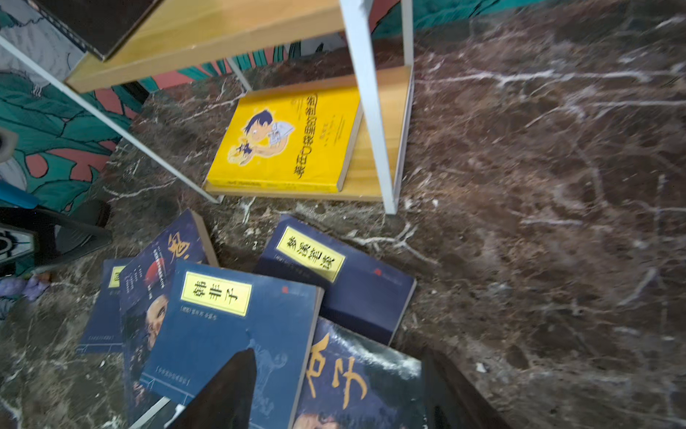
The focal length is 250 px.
Operator: Which lies at a shorter distance from the camera: the navy book at <231, 318> or the surface at <419, 34>?
Robot: navy book at <231, 318>
Operator: I'd like to know which is nearer the camera: the surface at <47, 202> or the surface at <485, 171>.
Robot: surface at <485, 171>
Operator: How distant is the surface at <522, 96> from the navy book at <231, 318>, in centimeters? A rough figure will do. Leave out the unit.
Robot: 43
Operator: What's the camera depth reading for the purple book at <349, 384>, in centimeters? A rough figure will do. Leave out the unit.
Robot: 21
Operator: Tell me the distance between the purple book at <349, 384> and the surface at <269, 345>. Give it in centimeters. A rough figure will do. Leave out the unit.
Robot: 9
Operator: Next, the distance between the surface at <606, 401> and the surface at <47, 202>. Give it in centimeters. A rough figure will do. Leave out the unit.
Robot: 94
Operator: Tell me if the surface at <619, 154> is nearer to the camera than 10 cm. (Y/N)
Robot: N
Operator: What's the distance to the surface at <269, 345> from the camera position, in centimeters? A rough figure will do. Leave out the unit.
Robot: 24
